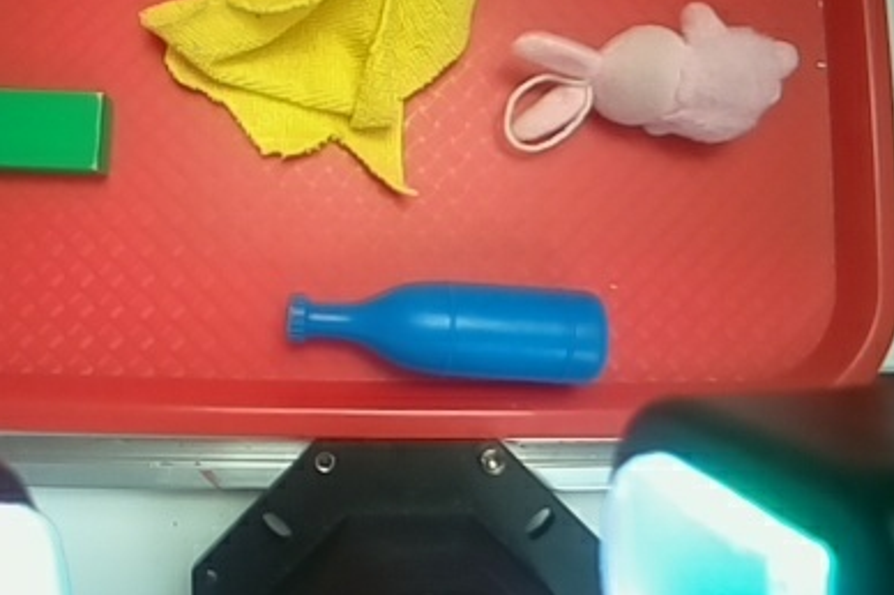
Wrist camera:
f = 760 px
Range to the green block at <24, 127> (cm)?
27.1 cm
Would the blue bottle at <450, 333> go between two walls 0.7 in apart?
no
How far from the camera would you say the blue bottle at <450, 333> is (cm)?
25.8 cm
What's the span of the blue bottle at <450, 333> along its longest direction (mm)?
110 mm
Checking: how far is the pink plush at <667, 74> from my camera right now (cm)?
25.8 cm
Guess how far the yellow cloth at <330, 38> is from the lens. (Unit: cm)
26.8 cm
